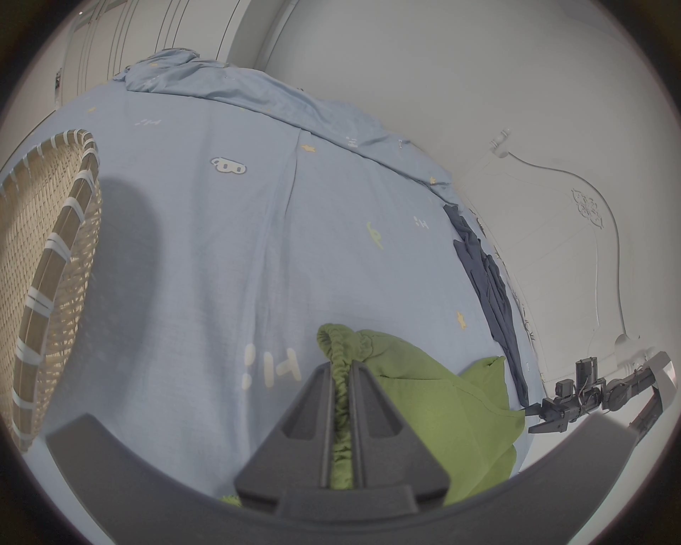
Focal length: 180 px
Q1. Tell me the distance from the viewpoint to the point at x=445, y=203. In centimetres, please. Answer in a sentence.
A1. Looking through the camera, the point at x=445, y=203 is about 67.0 centimetres away.

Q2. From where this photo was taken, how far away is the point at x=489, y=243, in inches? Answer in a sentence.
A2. The point at x=489, y=243 lies at roughly 31.4 inches from the camera.

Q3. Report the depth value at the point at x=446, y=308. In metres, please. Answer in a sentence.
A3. In this image, the depth of the point at x=446, y=308 is roughly 0.287 metres.

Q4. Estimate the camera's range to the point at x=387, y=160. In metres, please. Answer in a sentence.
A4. Measured from the camera, the point at x=387, y=160 is 0.501 metres away.

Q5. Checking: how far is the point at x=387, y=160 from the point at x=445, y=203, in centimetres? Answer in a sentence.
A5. Measured in 3D, the distance from the point at x=387, y=160 to the point at x=445, y=203 is 33.9 centimetres.

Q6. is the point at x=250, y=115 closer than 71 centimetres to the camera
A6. Yes.

